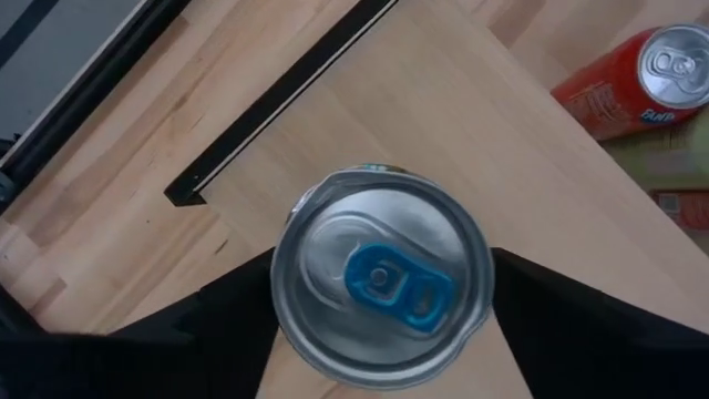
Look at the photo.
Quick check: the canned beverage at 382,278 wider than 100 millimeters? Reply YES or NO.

NO.

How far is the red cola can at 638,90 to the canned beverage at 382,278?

Around 239 millimeters.

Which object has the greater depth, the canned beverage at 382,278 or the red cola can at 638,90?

The red cola can.

